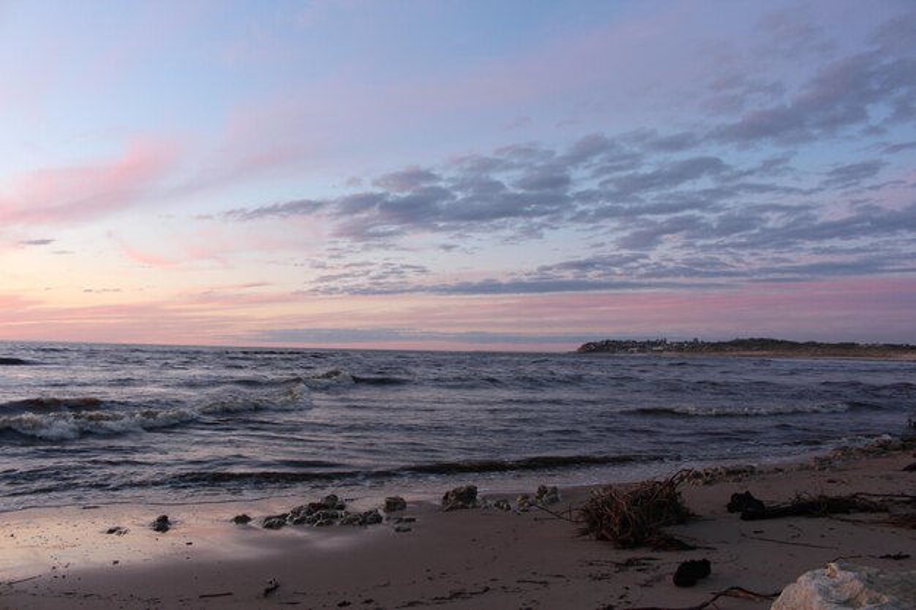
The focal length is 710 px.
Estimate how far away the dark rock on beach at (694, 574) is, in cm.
523.4
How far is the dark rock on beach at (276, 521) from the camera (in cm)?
785.9
